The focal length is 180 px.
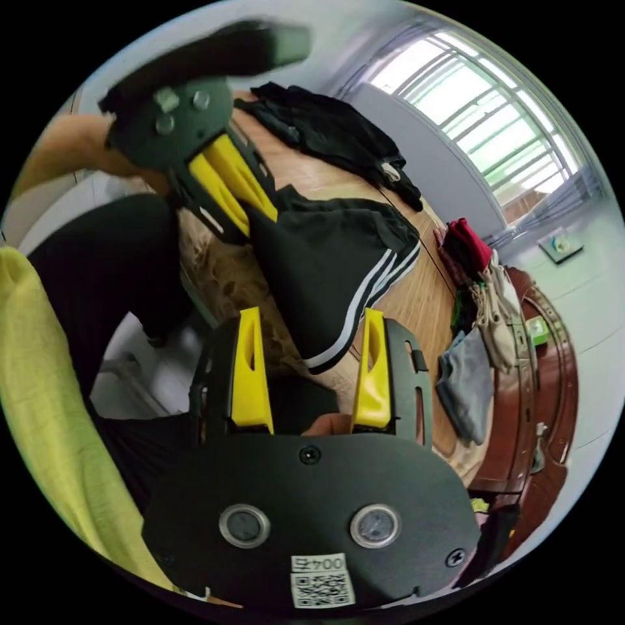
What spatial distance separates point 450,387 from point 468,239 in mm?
681

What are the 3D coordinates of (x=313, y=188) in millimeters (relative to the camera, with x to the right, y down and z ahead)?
(-2, -343, 411)

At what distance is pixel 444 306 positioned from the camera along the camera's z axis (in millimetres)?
597

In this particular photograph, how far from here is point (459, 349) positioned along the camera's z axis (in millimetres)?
427

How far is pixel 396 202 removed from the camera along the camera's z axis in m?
0.70

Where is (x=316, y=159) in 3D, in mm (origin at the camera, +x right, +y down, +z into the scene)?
(6, -548, 489)

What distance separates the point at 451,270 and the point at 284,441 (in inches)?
41.80

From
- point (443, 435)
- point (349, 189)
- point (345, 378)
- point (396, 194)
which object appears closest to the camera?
point (345, 378)

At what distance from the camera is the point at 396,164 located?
646 mm

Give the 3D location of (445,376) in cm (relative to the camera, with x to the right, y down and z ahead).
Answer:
(35.3, 15.7, 39.8)

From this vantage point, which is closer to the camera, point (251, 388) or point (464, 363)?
point (251, 388)

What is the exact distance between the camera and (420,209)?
81.6cm

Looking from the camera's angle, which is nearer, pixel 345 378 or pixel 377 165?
pixel 345 378

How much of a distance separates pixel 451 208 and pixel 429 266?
1.64m

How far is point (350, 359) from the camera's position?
0.957 ft

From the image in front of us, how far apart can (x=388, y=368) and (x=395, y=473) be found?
46 millimetres

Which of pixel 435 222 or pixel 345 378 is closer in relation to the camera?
pixel 345 378

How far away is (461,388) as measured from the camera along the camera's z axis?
368 millimetres

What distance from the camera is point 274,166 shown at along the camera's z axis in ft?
1.22

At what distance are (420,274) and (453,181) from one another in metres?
1.82

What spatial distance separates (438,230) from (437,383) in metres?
0.94

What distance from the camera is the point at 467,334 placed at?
0.47 metres

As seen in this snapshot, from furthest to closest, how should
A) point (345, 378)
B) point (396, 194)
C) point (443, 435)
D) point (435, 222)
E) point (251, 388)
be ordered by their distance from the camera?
point (435, 222), point (396, 194), point (443, 435), point (345, 378), point (251, 388)
